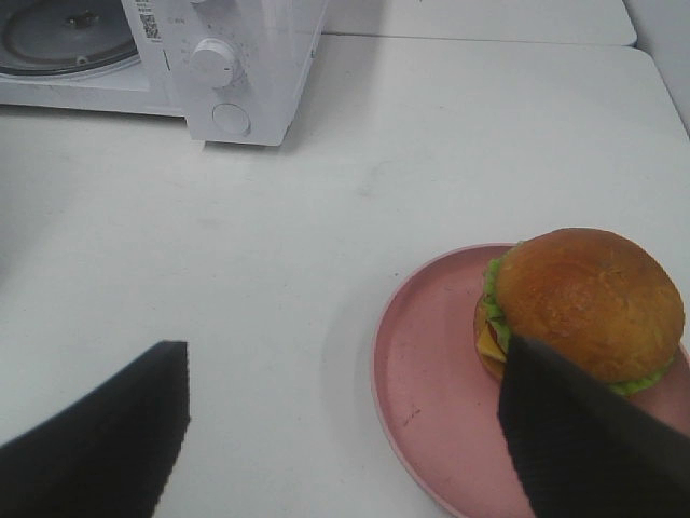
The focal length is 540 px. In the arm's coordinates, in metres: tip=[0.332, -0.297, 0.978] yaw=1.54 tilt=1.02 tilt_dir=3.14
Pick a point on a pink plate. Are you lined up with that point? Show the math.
Pink plate: at (431, 390)
Going straight down, the gripper lands: below the picture
Error right in the picture ≈ 0.058 m
Error up in the picture ≈ 0.097 m
Picture right, in the arm's axes = (cos(yaw), sin(yaw)) = (cos(1.54), sin(1.54)) = (0.031, 1.000)
Picture up, in the arm's axes = (-sin(yaw), cos(yaw)) = (-1.000, 0.031)
Move = error right · picture right + error up · picture up = 0.058 · (0.031, 1.000) + 0.097 · (-1.000, 0.031) = (-0.095, 0.061) m
New position = tip + move = (0.332, -0.297) + (-0.095, 0.061) = (0.237, -0.236) m
Length of the move = √((-0.095)² + 0.061²) = 0.113 m
Lined up (within 0.02 m)? 0.113 ≥ 0.02, so no
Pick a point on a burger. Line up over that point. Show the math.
Burger: at (588, 303)
Going straight down, the gripper lands: below the picture
Error right in the picture ≈ 0.136 m
Error up in the picture ≈ 0.109 m
Picture right, in the arm's axes = (cos(yaw), sin(yaw)) = (cos(1.54), sin(1.54)) = (0.031, 1.000)
Picture up, in the arm's axes = (-sin(yaw), cos(yaw)) = (-1.000, 0.031)
Move = error right · picture right + error up · picture up = 0.136 · (0.031, 1.000) + 0.109 · (-1.000, 0.031) = (-0.105, 0.139) m
New position = tip + move = (0.332, -0.297) + (-0.105, 0.139) = (0.227, -0.158) m
Length of the move = √((-0.105)² + 0.139²) = 0.174 m
Lined up already (within 0.02 m)? 0.174 ≥ 0.02, so no
